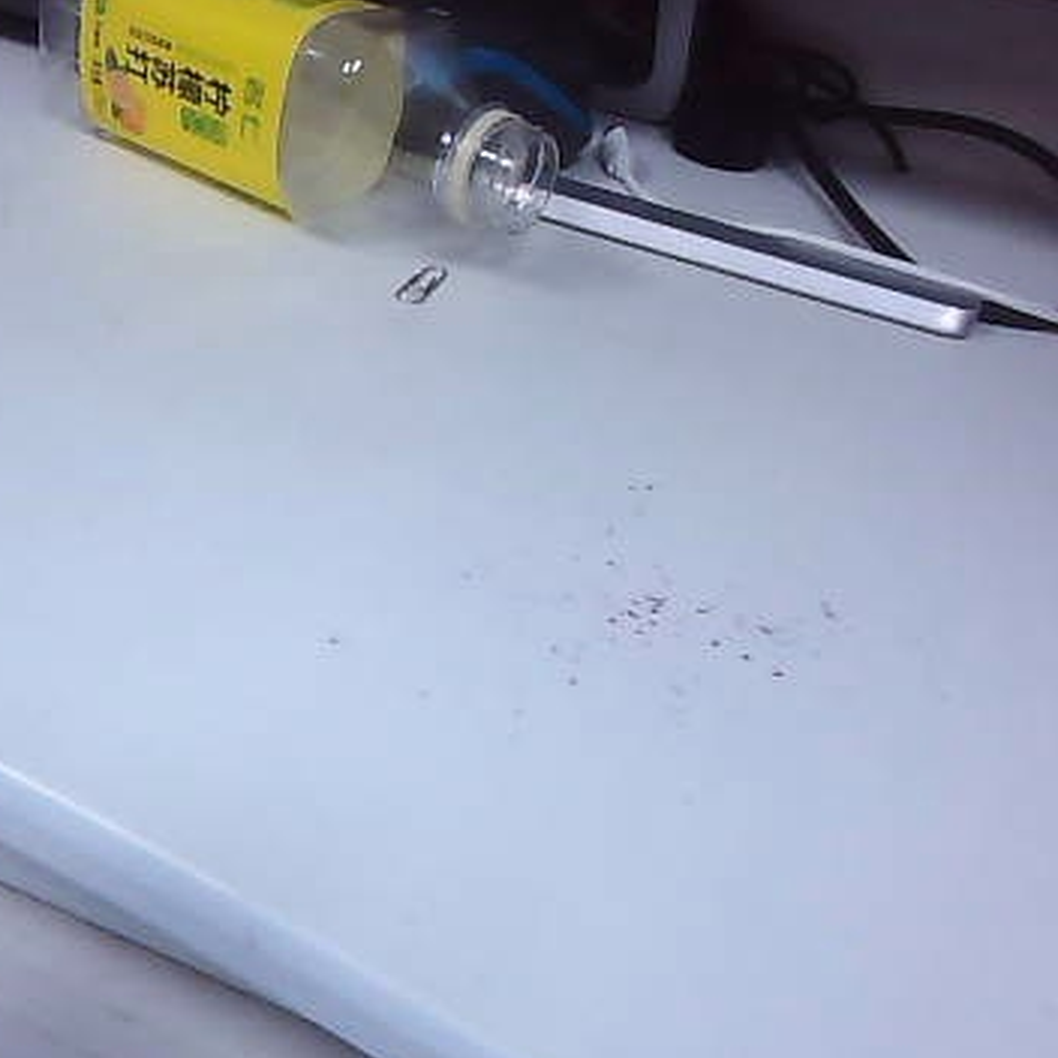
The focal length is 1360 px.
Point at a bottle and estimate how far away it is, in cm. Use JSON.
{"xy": [269, 82], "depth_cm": 38.5}
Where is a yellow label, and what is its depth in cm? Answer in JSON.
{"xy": [190, 31], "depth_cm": 39.6}
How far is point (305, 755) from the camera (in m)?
0.232
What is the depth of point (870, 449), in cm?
34.8
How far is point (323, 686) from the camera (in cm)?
24.7
